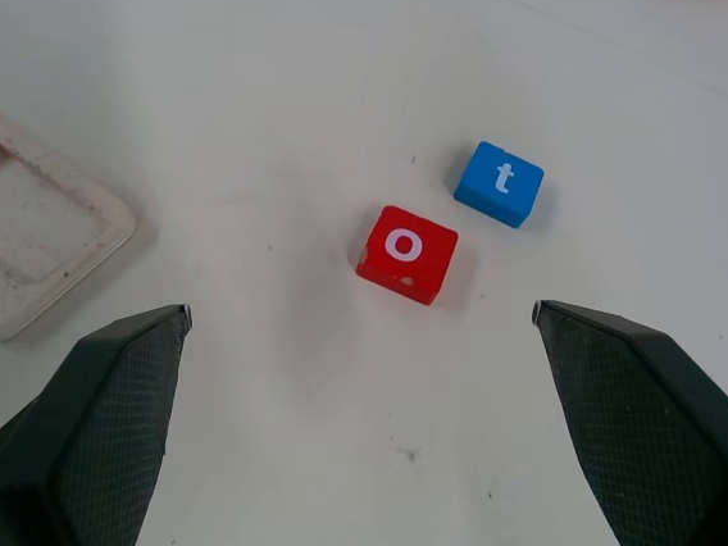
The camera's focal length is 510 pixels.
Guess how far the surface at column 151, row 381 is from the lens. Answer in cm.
Approx. 8.2 centimetres.
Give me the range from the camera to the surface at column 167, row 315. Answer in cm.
Approx. 9.2 centimetres.
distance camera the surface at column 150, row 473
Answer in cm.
Approx. 8.0 centimetres.
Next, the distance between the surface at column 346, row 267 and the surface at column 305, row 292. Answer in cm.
Approx. 2.0 centimetres.
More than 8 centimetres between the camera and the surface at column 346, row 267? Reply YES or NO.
YES.
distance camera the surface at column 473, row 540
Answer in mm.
Approx. 145 millimetres.
